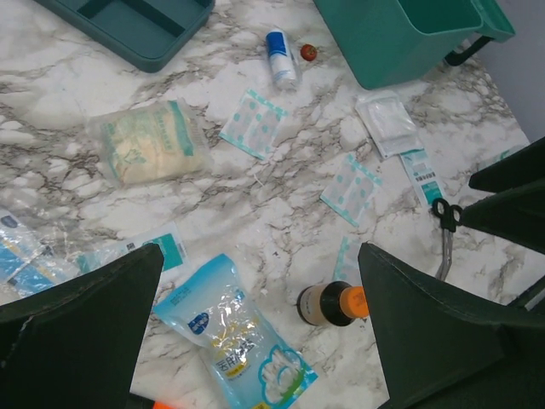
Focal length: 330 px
the surface at (113, 31) distance from lens: 413 mm
the surface at (360, 171) distance from lens: 481 mm
the surface at (64, 106) distance from lens: 367 mm
